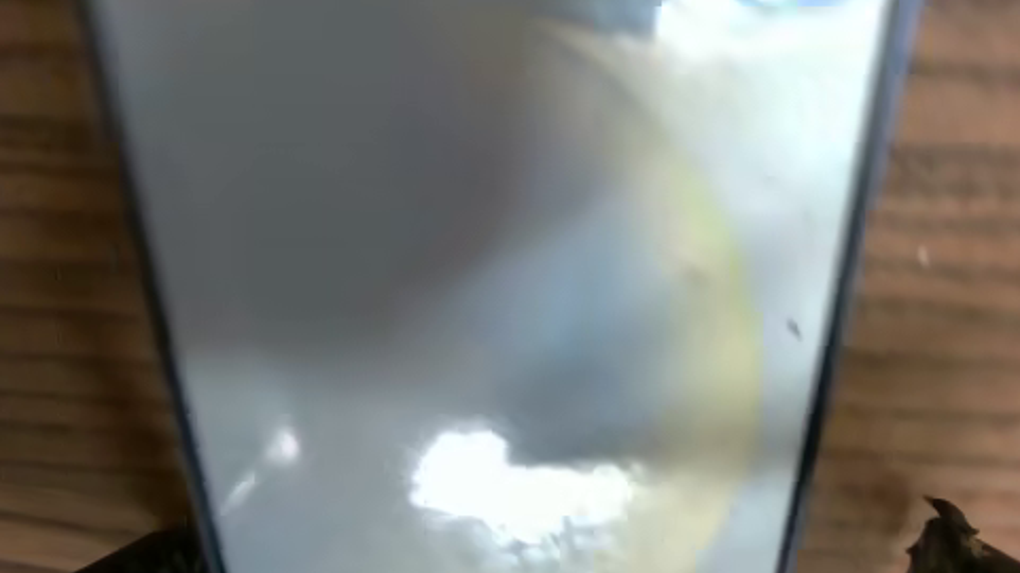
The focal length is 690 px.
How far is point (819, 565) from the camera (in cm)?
10.3
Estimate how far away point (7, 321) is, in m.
0.080
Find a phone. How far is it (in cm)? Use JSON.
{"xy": [505, 151], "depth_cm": 7.4}
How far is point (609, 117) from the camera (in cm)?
7.3
